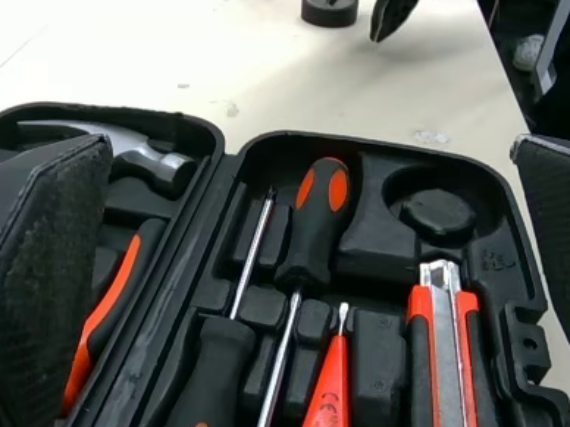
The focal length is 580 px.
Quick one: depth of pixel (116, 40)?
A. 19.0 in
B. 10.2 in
A
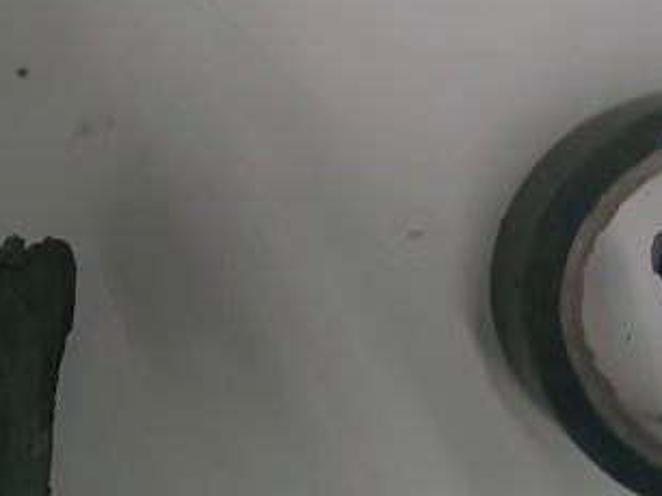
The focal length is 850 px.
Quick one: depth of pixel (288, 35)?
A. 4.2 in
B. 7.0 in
A
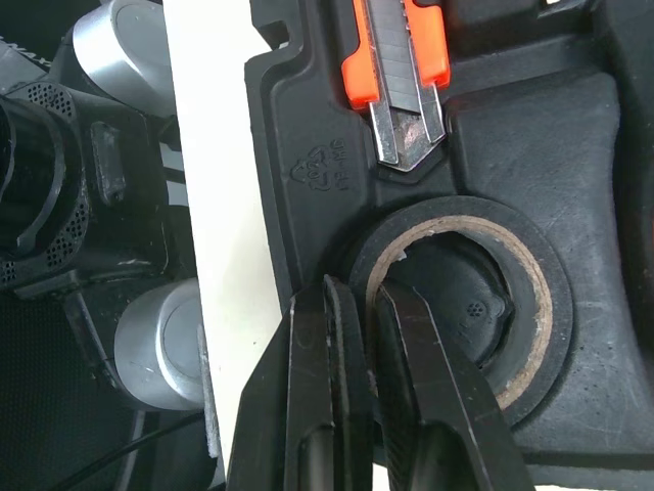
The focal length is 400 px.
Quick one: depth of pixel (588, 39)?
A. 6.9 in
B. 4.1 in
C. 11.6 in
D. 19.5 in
B
